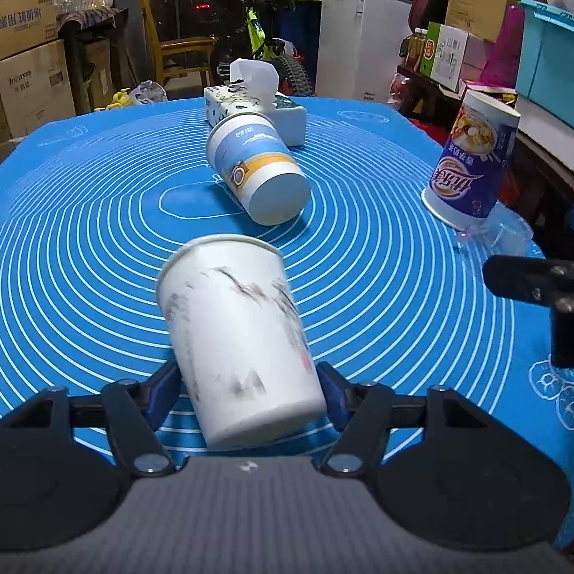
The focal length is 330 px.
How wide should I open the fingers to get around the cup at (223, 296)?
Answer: 5.2 cm
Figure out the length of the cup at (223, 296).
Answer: 8.7 cm
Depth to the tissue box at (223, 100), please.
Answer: 33.6 cm
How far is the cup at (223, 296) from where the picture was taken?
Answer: 12.6 cm
